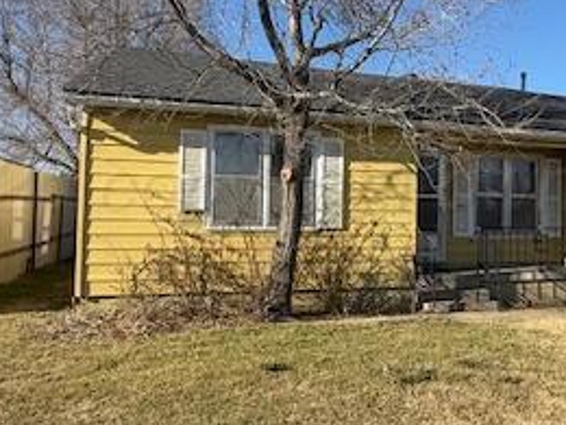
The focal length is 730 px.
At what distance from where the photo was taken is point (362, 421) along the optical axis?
5.34m

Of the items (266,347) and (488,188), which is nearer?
(266,347)

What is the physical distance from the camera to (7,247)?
604 inches

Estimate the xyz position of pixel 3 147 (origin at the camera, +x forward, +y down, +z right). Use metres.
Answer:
(24.79, -2.09, -8.63)

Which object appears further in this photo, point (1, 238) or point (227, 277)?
point (1, 238)

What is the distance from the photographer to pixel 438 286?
36.4ft

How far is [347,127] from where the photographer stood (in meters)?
11.2

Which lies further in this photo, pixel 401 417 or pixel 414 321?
pixel 414 321

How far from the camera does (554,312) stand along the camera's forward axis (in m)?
10.4

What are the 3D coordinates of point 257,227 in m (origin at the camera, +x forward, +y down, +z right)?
(11.00, 0.22, -0.32)

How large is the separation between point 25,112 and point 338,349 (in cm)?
1900

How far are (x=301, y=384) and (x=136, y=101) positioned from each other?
5.34m

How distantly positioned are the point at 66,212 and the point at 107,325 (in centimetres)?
1358

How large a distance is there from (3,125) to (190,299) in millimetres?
16405

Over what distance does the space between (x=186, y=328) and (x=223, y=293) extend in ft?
4.59

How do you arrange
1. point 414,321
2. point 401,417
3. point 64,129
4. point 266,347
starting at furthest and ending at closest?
point 64,129 > point 414,321 > point 266,347 > point 401,417

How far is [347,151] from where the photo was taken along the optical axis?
36.9 feet

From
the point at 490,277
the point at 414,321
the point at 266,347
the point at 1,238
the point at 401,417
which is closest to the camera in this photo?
the point at 401,417

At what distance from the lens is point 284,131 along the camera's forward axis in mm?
9682

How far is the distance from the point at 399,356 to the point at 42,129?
19259mm

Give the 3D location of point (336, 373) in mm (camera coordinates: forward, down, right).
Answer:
(6631, 1446, 505)

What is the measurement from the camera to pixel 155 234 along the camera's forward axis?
421 inches

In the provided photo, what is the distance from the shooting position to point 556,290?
11.8m
